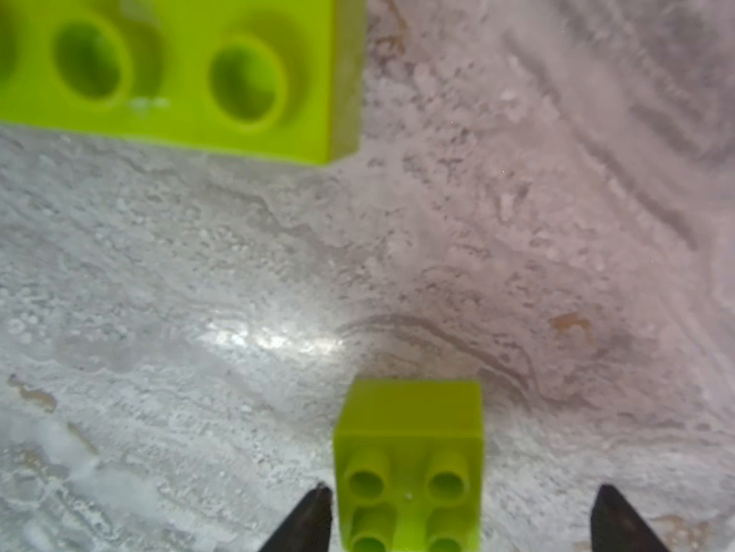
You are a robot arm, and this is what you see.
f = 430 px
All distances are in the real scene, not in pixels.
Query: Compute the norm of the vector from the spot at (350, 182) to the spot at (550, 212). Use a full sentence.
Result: Measured point to point, the spot at (350, 182) and the spot at (550, 212) are 44mm apart.
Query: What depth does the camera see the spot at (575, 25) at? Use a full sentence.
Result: In this image, the depth of the spot at (575, 25) is roughly 75mm.
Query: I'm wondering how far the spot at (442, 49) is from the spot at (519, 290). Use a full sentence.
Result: The straight-line distance between the spot at (519, 290) and the spot at (442, 49) is 50mm.
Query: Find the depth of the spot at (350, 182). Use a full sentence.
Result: The estimated depth of the spot at (350, 182) from the camera is 94mm.
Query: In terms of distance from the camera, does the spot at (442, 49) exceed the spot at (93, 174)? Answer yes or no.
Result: no
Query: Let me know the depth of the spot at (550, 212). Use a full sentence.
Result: The estimated depth of the spot at (550, 212) from the camera is 87mm.
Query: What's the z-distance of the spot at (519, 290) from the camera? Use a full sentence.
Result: The distance from the camera to the spot at (519, 290) comes out to 94mm.
